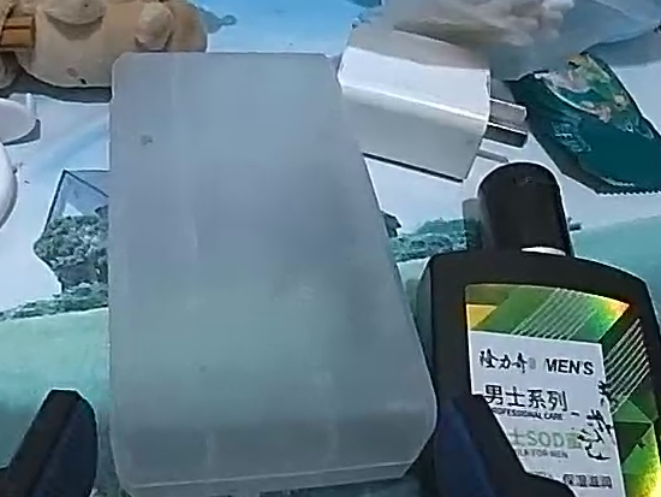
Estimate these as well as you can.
**Getting the black bottle to the frosted case near <245, 253> means moving it which way on screen, right or left?
a) left b) right**
a)

**camera-relative depth of the green packet versus the frosted case near <245, 253>: closer or farther?
a) farther b) closer**
a)

**The white charger doesn't move. Which way, right or left, does the frosted case near <245, 253> need to travel in the image to reach it?
a) right b) left**
a)

**Is a finger opening of 90 mm wide enough for the frosted case near <245, 253>?
a) Yes b) No**
a)

**Which way should someone move the tan plush toy so it appears centred left-to-right in the photo, with the camera unchanged?
a) left b) right**
b)

**To reach the green packet, which way would the tan plush toy need to slide across the image, right or left?
a) right b) left**
a)

**The green packet is the target. Does the black bottle need to go farther from the camera or closer to it to reach it? Pick one.
a) farther b) closer**
a)

